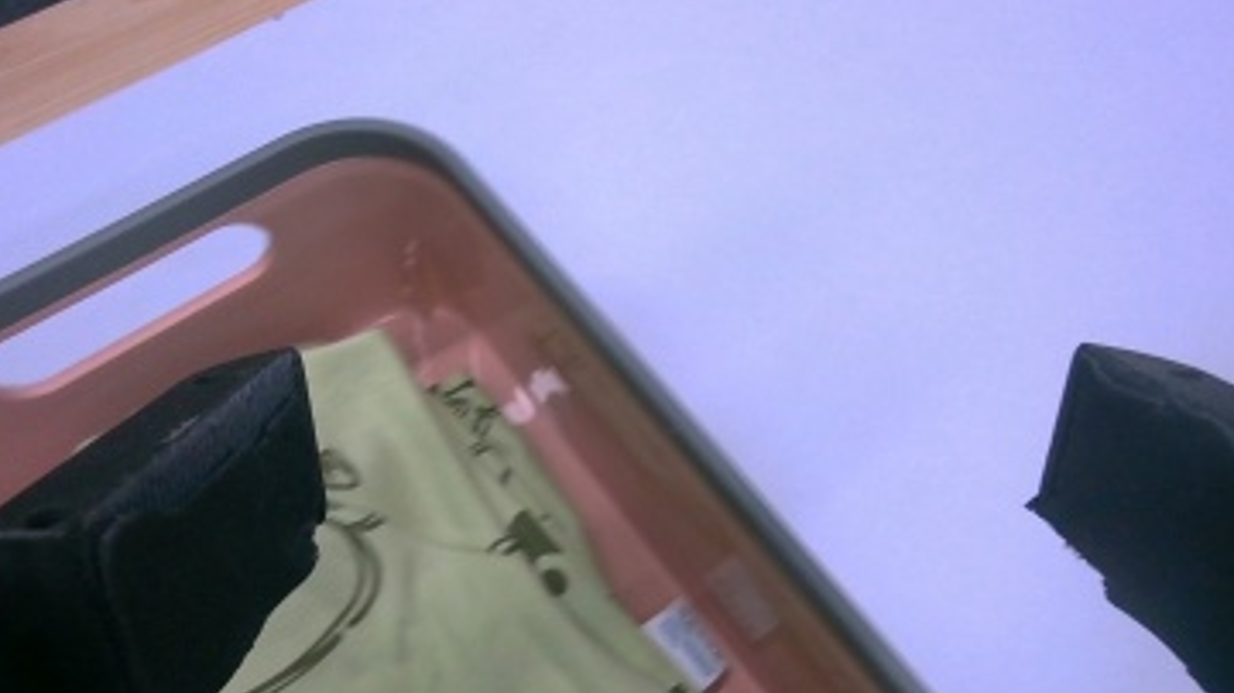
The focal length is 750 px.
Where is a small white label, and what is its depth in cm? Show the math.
Position in the image: (673, 629)
Endpoints: (663, 612), (715, 681)
Size in pixels = √((715 − 663)² + (681 − 612)²) = 86 px
Real size ≈ 2.6 cm
Distance = focal length × real size ÷ size in pixels = 750 × 2.6 ÷ 86 = 22.7 cm
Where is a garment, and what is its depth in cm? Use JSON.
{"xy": [454, 684], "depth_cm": 20.4}
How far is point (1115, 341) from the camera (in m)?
0.291
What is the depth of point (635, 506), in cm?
25.1
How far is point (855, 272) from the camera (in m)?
0.302
